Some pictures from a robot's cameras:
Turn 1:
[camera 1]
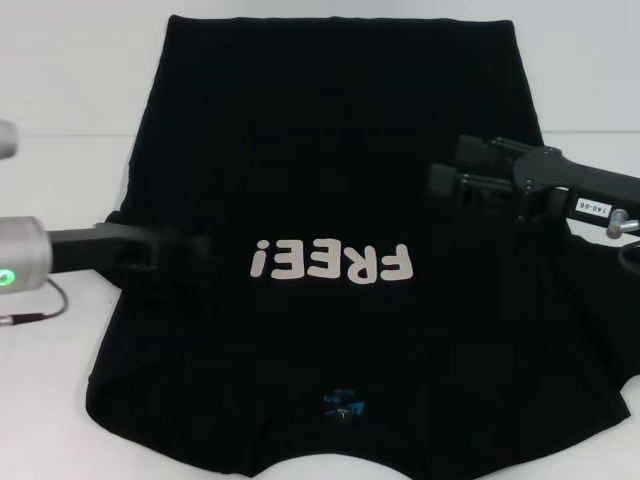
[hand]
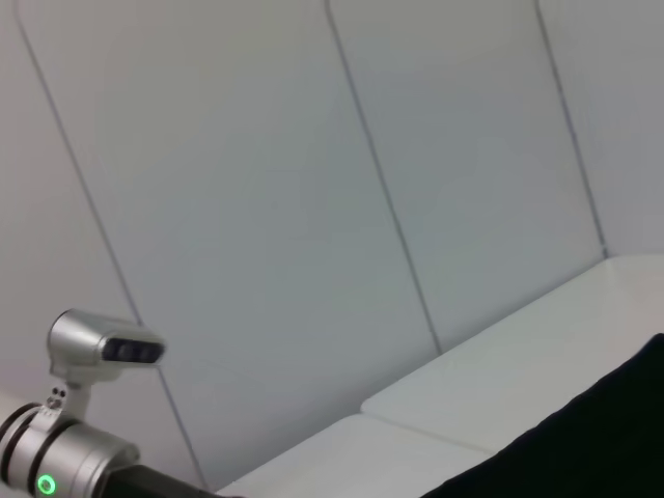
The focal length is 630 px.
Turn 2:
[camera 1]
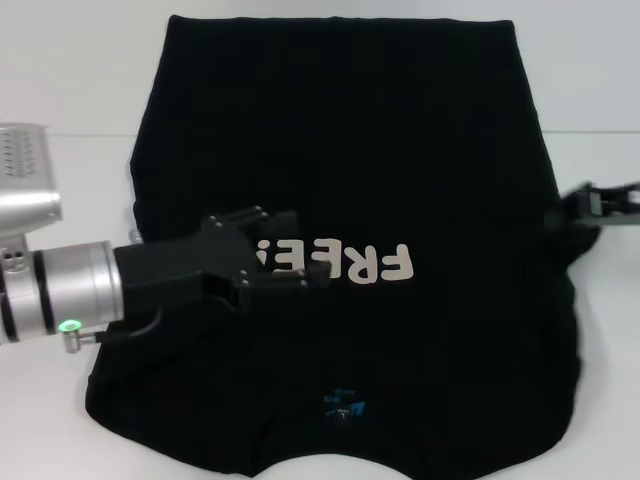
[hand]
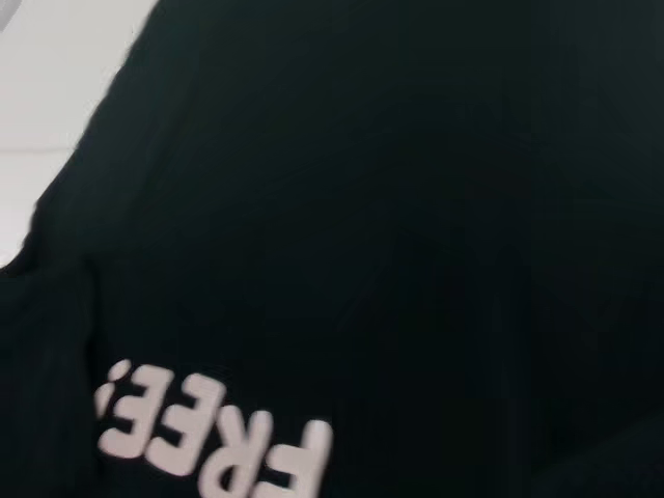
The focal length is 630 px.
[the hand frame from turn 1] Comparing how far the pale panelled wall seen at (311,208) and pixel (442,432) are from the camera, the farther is the pale panelled wall seen at (311,208).
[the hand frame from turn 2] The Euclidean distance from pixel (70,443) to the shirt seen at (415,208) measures 25.1 cm.
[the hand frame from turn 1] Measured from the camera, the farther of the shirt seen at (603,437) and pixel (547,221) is pixel (547,221).
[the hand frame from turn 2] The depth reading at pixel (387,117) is 40.8 cm.
